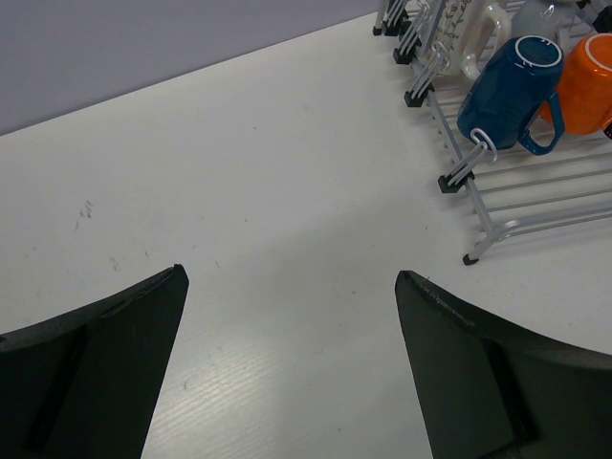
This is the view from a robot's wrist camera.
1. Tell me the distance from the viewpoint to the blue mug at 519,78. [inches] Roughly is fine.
Its depth is about 15 in.
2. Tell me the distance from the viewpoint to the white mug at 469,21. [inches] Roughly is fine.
Its depth is about 18 in.
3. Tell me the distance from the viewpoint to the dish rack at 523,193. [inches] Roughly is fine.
Its depth is about 19 in.
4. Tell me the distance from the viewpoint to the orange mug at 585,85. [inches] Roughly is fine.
Its depth is about 17 in.
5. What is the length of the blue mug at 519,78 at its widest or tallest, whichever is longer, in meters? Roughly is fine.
I make the blue mug at 519,78 about 0.13 m.
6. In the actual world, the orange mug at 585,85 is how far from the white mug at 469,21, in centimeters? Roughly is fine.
15 cm
